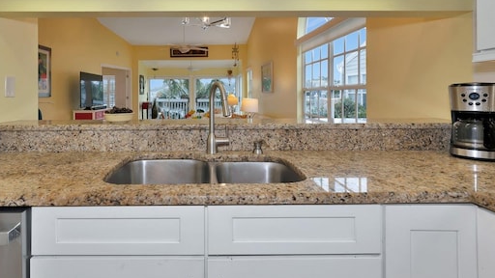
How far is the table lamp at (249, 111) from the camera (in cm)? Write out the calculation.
Edge pixels: (249, 97), (249, 122)
Real size ≈ 34.4 cm
Size in pixels = 122 - 97 = 25 px
Focal length ≈ 300 px
Distance from the camera = focal length · real size / size in pixels = 300 · 34.4 / 25 = 412.8 cm
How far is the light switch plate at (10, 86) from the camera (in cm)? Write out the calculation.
Edge pixels: (9, 76), (9, 97)
Real size ≈ 11.9 cm
Size in pixels = 97 - 76 = 21 px
Distance from the camera = focal length · real size / size in pixels = 300 · 11.9 / 21 = 170.0 cm
